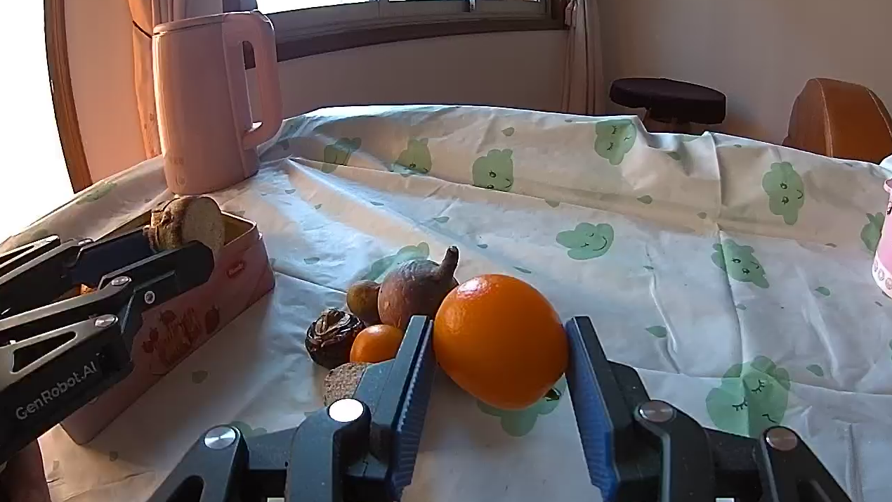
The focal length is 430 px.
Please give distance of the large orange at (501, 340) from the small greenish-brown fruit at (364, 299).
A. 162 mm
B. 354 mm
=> A
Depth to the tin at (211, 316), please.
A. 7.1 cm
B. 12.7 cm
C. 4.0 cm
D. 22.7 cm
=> D
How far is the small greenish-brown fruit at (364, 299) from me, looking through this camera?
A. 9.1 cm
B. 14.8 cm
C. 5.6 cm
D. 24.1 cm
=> D
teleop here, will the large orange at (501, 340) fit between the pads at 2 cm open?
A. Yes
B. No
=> B
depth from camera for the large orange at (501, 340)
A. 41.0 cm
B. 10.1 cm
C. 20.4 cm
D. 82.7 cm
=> B
